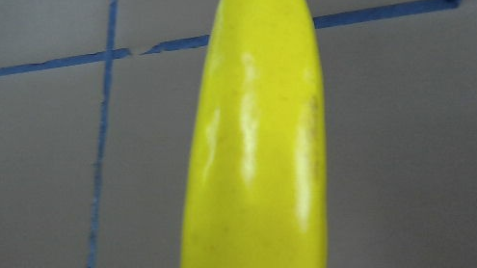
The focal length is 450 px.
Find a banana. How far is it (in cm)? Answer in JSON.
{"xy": [254, 217], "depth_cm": 11.4}
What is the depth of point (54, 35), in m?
0.496
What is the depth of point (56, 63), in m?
0.484
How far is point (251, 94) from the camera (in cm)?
12.8
